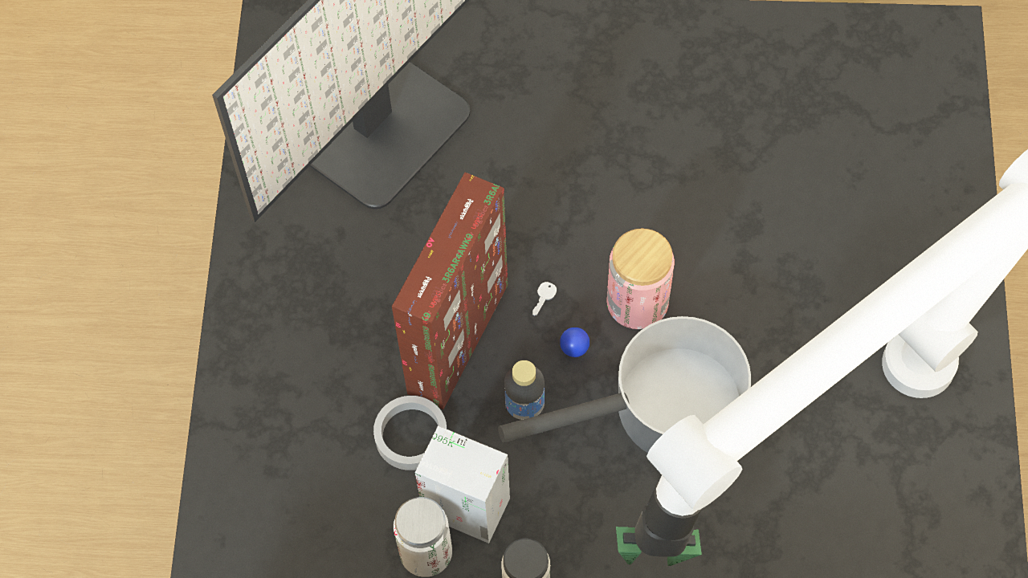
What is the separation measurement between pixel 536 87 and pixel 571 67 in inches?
2.39

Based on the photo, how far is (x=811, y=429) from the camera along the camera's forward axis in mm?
2427

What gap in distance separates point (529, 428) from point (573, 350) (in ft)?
0.586

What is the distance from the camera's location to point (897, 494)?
2386mm

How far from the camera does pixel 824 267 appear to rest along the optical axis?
2529 millimetres

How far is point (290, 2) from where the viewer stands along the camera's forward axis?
8.963 ft

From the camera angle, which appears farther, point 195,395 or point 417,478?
point 195,395

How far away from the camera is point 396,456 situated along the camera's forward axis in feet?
7.853

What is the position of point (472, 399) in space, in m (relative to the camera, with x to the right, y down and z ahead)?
(-0.055, 0.147, 2.452)

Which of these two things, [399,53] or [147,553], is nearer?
[399,53]

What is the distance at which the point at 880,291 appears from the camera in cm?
211.1

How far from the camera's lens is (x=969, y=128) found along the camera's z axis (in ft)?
8.597

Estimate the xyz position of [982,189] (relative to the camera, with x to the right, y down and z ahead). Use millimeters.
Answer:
(658, -140, 2578)

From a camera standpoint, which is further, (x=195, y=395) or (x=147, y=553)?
(x=147, y=553)

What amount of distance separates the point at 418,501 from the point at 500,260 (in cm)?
35.5

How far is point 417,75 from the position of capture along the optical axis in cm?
266.1

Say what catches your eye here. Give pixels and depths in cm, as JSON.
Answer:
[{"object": "ball", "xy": [574, 342], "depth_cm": 244.4}, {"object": "box", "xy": [452, 290], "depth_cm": 223.0}]

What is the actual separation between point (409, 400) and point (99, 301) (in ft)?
3.531
